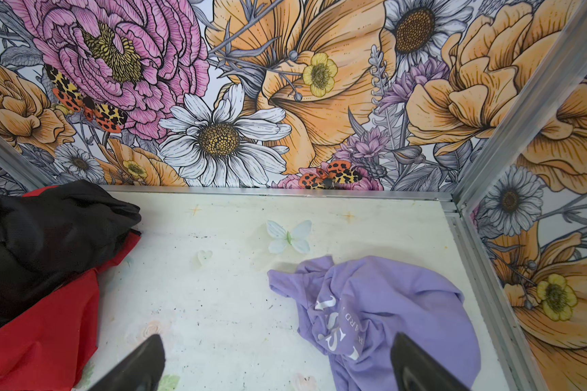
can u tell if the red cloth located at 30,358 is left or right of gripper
left
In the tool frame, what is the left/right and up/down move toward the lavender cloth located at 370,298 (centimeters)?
13.9 centimeters to the right, then 16.2 centimeters down
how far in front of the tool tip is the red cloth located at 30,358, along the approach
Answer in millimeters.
143 millimeters
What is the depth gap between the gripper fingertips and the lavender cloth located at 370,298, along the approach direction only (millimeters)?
183 millimeters
